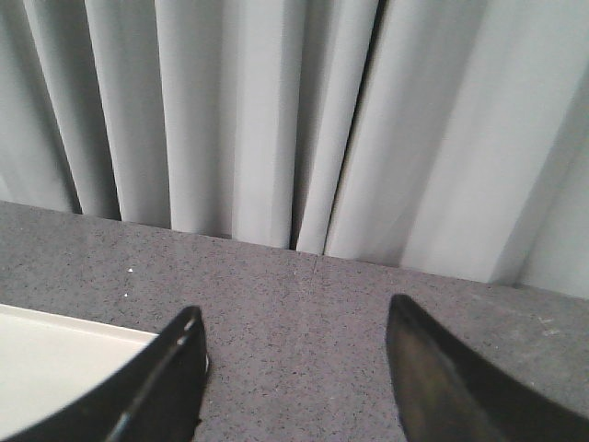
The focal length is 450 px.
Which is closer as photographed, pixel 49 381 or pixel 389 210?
pixel 49 381

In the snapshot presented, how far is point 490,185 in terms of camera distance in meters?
0.581

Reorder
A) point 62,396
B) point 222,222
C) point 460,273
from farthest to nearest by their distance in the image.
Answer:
point 222,222 > point 460,273 > point 62,396

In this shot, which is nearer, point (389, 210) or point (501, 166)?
point (501, 166)

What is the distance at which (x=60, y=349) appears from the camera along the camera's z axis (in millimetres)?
498

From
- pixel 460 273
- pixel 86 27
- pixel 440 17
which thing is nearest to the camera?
pixel 440 17

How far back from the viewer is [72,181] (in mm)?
717

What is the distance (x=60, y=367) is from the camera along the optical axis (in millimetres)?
479

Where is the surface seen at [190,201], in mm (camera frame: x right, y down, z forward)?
(-149, -14, 671)

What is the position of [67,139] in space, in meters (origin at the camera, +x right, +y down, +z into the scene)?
(-0.318, -0.101, 0.649)

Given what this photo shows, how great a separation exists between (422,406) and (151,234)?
63.9cm

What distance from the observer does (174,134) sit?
0.601m

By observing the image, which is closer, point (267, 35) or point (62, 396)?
point (62, 396)

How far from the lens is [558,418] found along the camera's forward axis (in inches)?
2.46

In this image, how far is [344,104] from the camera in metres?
0.538

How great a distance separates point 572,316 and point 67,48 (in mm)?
747

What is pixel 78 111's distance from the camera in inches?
25.17

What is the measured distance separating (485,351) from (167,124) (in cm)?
48.1

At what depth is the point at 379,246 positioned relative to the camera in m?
0.677

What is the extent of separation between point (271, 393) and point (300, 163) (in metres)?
0.297

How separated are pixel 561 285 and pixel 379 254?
0.258m

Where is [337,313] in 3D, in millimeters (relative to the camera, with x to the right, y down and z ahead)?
(58, 130, 574)

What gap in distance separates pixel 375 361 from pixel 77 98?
0.520 meters
